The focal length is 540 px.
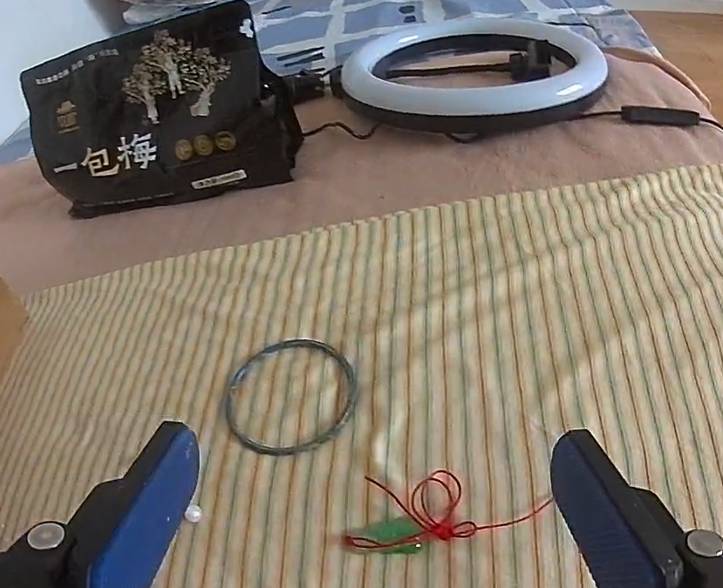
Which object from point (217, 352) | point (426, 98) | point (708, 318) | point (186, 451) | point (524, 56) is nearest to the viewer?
point (186, 451)

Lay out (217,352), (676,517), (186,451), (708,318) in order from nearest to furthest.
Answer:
(186,451) < (676,517) < (708,318) < (217,352)

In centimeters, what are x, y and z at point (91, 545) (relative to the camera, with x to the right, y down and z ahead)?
(-4.1, 3.8, 6.8)

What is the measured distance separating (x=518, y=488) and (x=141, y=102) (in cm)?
38.3

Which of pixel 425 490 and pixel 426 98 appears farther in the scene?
pixel 426 98

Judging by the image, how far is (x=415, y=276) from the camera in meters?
0.31

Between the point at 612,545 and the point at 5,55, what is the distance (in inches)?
42.61

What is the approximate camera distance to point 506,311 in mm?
281

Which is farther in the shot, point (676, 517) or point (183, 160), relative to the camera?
point (183, 160)

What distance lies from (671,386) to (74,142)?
0.47m

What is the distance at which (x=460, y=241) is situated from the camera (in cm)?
32.7

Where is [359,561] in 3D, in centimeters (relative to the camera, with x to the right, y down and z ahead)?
(-0.1, 11.4, 21.0)

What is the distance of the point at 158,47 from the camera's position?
1.178 ft

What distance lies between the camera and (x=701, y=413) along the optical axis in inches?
8.45

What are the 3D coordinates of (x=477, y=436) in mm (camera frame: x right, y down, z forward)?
(53, 66, 238)

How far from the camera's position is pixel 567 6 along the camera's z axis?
63.2cm

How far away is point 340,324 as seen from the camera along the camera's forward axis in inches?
11.86

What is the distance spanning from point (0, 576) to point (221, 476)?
19.9 centimetres

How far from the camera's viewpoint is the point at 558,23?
0.58 metres

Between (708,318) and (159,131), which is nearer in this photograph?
(708,318)

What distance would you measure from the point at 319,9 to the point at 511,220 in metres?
0.65

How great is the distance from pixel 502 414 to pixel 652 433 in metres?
0.07

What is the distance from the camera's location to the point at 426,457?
0.774 ft
